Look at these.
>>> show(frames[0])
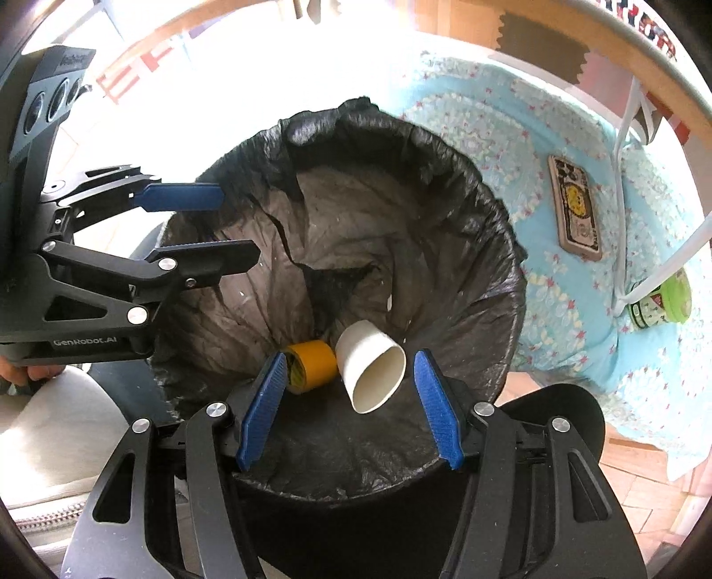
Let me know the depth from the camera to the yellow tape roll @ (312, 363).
240 mm.

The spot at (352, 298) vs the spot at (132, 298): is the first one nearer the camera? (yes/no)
No.

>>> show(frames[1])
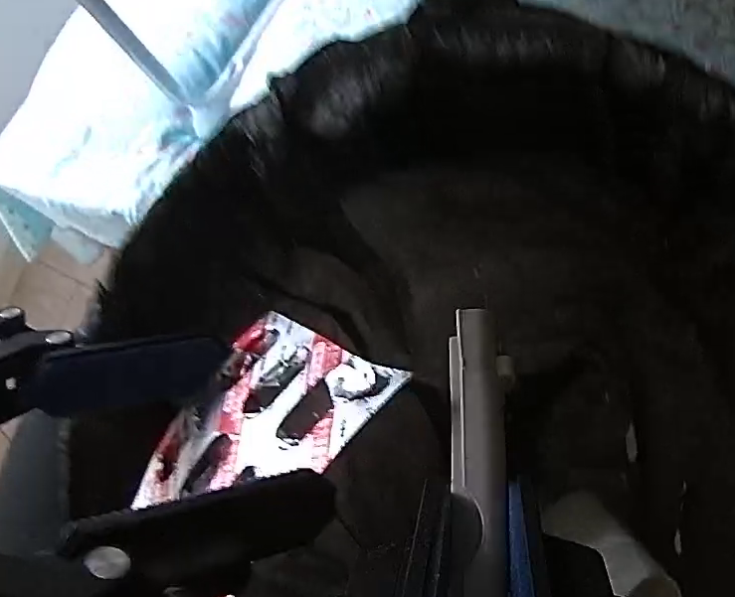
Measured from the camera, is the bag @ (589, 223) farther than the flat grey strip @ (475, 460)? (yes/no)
Yes.

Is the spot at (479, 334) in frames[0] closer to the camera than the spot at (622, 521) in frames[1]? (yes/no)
Yes.

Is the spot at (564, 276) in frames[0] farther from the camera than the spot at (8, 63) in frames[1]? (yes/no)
No.

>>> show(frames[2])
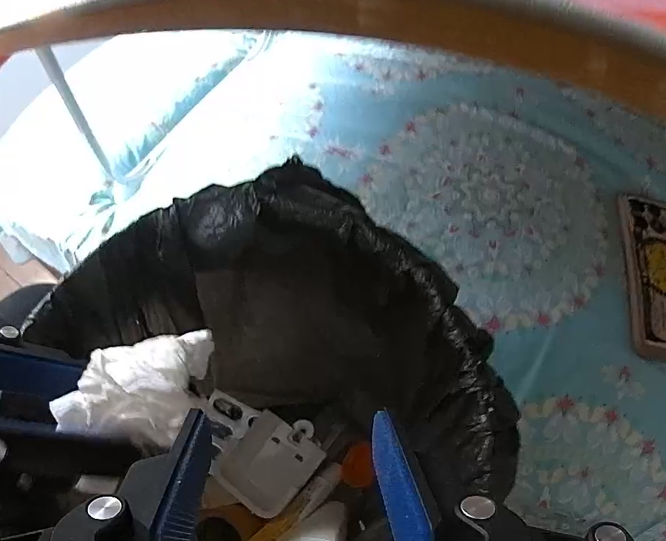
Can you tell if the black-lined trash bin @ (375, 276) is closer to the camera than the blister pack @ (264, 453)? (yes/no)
Yes.

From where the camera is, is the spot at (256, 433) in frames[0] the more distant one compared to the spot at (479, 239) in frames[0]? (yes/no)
No.

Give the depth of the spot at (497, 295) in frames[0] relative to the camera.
117 mm.

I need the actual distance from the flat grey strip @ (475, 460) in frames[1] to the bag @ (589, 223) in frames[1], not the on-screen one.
91 mm.

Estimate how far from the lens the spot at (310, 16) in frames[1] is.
434 mm.

